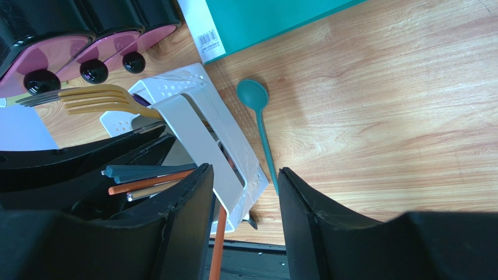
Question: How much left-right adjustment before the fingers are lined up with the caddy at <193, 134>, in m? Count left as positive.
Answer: +0.048

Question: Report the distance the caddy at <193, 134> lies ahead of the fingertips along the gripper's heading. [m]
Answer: 0.067

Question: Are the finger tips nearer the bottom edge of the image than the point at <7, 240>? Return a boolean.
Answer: False

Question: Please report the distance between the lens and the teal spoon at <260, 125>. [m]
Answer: 0.332

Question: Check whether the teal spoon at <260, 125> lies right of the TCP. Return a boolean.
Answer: True

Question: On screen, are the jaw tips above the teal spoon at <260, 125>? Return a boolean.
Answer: False

